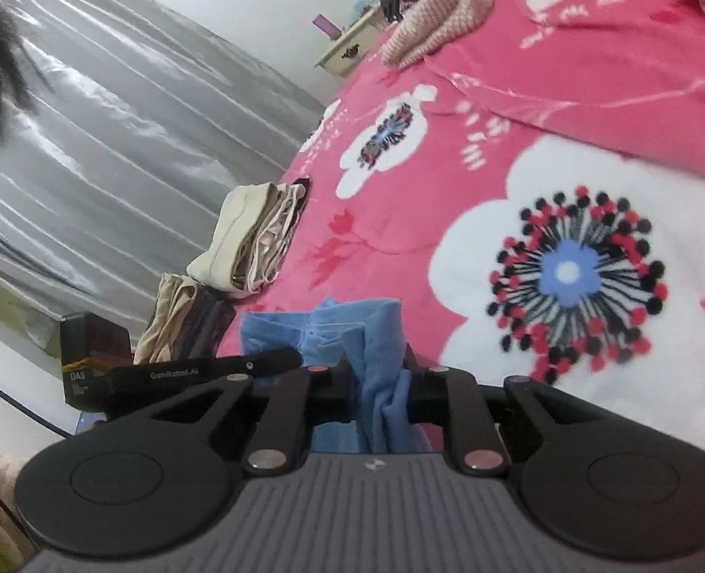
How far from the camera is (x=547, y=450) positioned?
55 mm

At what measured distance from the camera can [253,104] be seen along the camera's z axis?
1768 mm

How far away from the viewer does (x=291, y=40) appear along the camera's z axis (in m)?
1.827

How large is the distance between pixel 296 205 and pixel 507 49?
0.466 m

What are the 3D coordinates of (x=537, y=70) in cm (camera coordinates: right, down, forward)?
(19.2, -22.7, 30.1)

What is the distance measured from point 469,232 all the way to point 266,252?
43.0 cm

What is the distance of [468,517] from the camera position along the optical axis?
0.144 ft

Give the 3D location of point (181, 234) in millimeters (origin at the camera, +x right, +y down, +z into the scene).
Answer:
(-852, -246, 1673)

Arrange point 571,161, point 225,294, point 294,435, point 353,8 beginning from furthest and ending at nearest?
point 353,8 → point 225,294 → point 571,161 → point 294,435

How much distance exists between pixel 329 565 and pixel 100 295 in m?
1.817

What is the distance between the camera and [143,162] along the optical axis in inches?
61.09

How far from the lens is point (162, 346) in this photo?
2.063ft

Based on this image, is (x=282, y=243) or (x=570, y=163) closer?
(x=570, y=163)

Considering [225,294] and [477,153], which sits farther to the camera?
[225,294]

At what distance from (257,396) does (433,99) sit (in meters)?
0.497

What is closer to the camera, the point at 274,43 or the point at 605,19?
the point at 605,19

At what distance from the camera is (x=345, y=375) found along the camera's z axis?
0.102 metres

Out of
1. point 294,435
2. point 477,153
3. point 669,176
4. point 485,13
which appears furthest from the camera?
point 485,13

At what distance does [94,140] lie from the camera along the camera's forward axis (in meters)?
1.395

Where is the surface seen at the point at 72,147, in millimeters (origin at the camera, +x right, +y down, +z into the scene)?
(-1406, -659, 1332)

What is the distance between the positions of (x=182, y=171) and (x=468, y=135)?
65.61 inches

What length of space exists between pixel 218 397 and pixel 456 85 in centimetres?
47.3

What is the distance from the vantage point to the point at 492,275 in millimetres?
255
